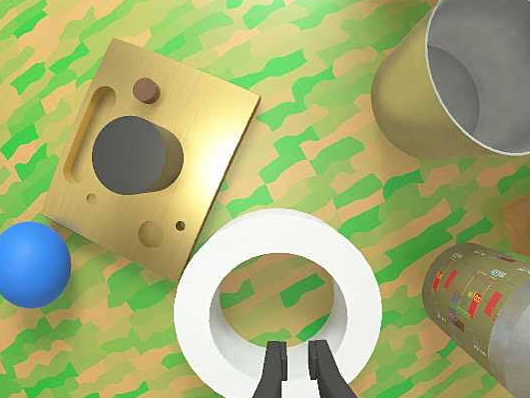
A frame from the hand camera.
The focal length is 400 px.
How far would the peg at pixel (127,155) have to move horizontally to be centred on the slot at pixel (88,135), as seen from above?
4.7cm.
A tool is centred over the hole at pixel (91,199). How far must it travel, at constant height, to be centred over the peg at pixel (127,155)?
4.8cm.
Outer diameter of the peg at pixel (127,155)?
4.0cm.
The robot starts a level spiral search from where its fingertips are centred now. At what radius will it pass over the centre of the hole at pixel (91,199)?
13.9cm.
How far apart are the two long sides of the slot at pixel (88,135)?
1.8cm.
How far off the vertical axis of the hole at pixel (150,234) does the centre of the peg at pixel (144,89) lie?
8.8cm.
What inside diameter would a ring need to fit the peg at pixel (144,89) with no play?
1.4cm.
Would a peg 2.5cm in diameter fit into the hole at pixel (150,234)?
No.
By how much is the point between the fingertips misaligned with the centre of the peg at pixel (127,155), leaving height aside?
11.9cm.
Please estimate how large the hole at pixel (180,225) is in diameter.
0.6cm.
